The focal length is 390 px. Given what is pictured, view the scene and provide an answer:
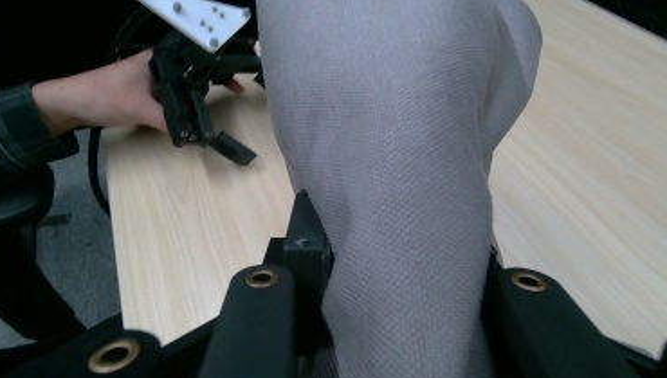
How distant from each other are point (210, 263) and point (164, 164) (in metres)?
0.14

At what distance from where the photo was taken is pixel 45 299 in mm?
515

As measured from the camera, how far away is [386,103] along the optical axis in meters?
0.07

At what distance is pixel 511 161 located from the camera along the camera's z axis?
349mm

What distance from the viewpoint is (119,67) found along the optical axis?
0.35 meters

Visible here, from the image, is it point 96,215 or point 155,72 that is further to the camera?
point 96,215

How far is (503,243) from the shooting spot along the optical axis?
30.4 cm

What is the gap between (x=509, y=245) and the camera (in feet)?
0.99

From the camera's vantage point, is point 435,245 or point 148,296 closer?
point 435,245

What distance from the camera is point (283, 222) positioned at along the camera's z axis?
34.0 cm

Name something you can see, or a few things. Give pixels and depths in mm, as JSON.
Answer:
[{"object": "grey bag", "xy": [393, 134], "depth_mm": 74}]

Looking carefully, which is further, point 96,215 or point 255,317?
point 96,215

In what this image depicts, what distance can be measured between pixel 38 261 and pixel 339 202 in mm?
1491

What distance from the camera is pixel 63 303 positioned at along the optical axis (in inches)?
21.76

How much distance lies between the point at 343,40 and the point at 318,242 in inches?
1.68

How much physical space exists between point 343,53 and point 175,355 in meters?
0.07

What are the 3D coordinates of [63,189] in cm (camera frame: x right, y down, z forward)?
(-96.8, 0.3, 139.6)

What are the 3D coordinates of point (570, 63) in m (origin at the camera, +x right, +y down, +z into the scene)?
(0.254, -0.135, 0.417)
